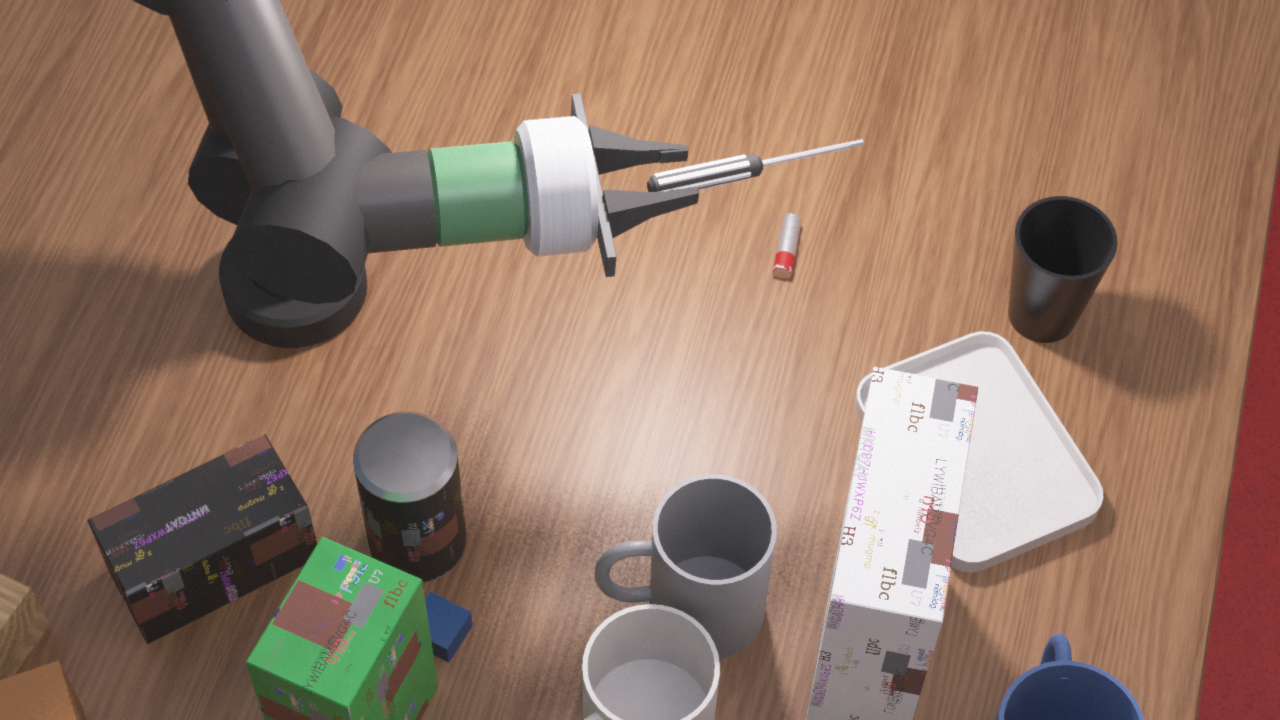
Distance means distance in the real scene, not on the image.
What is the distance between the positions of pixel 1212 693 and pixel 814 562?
89.1 cm

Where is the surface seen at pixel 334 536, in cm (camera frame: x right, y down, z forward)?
(-20.7, 12.0, 148.3)

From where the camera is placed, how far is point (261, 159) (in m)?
1.288

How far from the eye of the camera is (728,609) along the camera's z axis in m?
1.376

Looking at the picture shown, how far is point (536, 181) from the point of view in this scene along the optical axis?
1.306 m

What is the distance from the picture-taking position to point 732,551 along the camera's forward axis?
1460 mm

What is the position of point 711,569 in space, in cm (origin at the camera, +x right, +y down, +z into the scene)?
(4.8, 14.1, 147.0)

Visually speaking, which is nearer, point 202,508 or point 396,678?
point 396,678

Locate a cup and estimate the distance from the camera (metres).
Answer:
[1060,250], 1.565 metres

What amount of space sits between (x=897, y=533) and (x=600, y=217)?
265mm

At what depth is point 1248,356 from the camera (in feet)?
5.162

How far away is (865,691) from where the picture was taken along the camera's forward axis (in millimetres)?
1309

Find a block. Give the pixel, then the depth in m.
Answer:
(446, 625), 1.425 m

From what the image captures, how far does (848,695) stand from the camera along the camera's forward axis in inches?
51.94

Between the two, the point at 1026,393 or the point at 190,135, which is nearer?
the point at 1026,393

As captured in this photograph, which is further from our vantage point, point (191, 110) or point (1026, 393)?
point (191, 110)

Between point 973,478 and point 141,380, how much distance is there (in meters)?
0.589

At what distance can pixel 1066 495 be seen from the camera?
1.506 metres

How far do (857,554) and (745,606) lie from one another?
0.548ft
